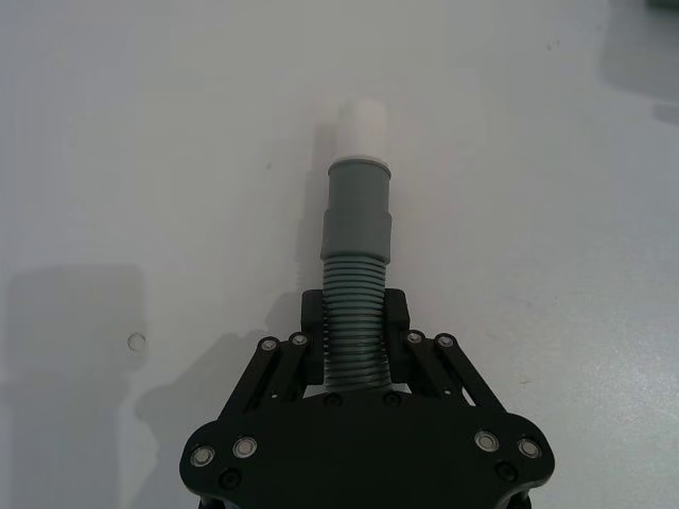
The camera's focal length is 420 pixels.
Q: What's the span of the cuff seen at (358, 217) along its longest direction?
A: 3 cm
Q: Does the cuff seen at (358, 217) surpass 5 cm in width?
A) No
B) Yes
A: A
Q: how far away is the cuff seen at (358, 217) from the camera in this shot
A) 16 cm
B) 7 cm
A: A
